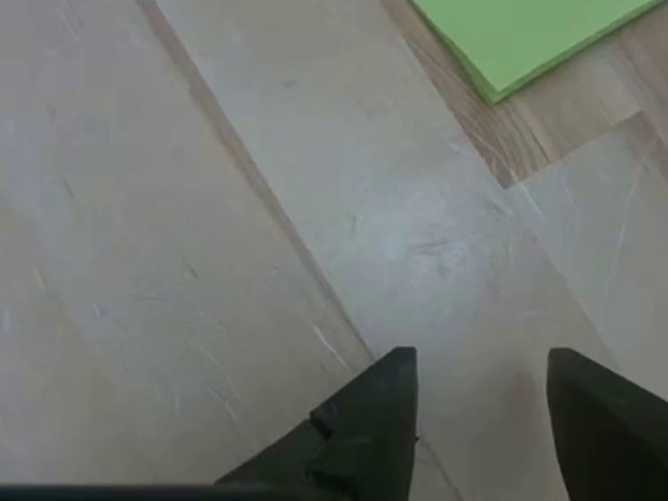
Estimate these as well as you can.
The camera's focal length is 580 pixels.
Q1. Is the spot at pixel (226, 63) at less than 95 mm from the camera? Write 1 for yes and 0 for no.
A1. 0

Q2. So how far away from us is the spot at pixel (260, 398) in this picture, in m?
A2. Roughly 0.110 m

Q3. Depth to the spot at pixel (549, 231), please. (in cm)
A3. Roughly 12.1 cm

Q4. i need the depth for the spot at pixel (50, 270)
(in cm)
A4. Roughly 11.5 cm

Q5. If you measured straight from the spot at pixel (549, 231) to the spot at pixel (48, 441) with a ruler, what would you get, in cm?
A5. Roughly 10.4 cm

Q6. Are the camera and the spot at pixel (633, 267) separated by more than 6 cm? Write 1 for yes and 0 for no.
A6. 1

